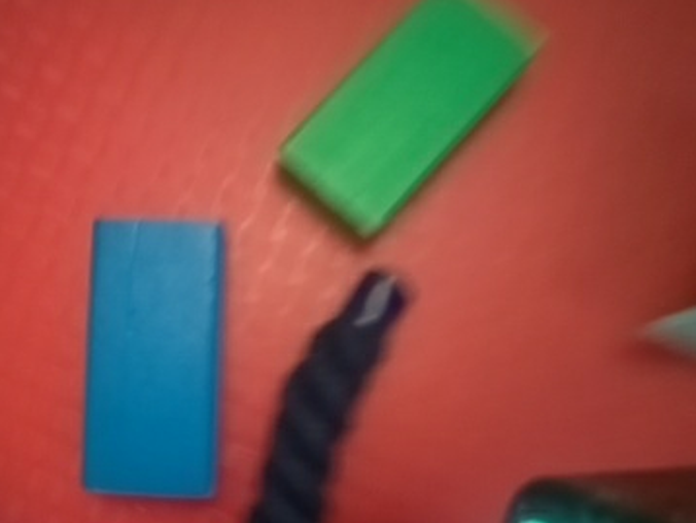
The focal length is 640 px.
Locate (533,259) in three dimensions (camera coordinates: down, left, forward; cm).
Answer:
(0.0, -4.6, 16.4)

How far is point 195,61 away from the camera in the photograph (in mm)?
165

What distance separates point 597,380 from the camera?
161 mm

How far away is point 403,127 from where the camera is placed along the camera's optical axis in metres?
0.157

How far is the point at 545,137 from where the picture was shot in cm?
17.0

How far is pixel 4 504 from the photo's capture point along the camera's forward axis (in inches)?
5.41

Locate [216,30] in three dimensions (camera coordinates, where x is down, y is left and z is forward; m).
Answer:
(-0.059, 0.033, 0.167)

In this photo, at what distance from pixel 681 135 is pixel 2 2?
178 millimetres

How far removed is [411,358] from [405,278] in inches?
0.76

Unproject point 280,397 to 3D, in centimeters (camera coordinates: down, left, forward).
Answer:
(3.1, 1.5, 14.7)

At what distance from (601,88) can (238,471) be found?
5.22 inches

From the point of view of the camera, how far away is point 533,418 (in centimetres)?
15.7

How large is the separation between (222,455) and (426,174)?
0.082 m

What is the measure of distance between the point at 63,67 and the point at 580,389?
152 mm

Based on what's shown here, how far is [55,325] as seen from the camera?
0.484 ft

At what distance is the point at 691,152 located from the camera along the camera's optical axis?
17.4 centimetres

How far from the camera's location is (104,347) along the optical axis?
136 mm

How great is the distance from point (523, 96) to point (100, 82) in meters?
0.107
